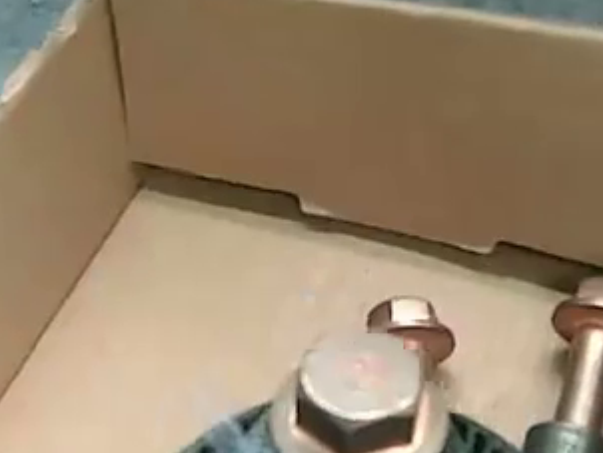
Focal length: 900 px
Where along the depth axis is the spot at pixel (x=494, y=246), counting from the camera? (Unit: cm) Round it. Digits only. -> 20
What distance separates the spot at pixel (x=582, y=240) from the camera? (Unit: cm) Round it. Digits only. -> 19
Quick one: the spot at pixel (x=338, y=382) nearer the lens than the spot at pixel (x=122, y=316)? Write 1 for yes and 0 for no. -> 1
From the viewpoint of this shot, is the spot at pixel (x=466, y=180) under 50 cm away? Write 1 for yes and 0 for no. -> 1
Does the gap between the lens and the spot at pixel (x=404, y=364) exceed 5 cm? Write 1 for yes and 0 for no. -> 1
How far away does the spot at pixel (x=216, y=404) sit from the point where this was shot? (Unit: cm) Round it. Digits only. -> 20
how far away is the spot at pixel (x=216, y=404) from the spot at pixel (x=338, y=382)
(Unit: cm) Round it. Digits only. -> 10
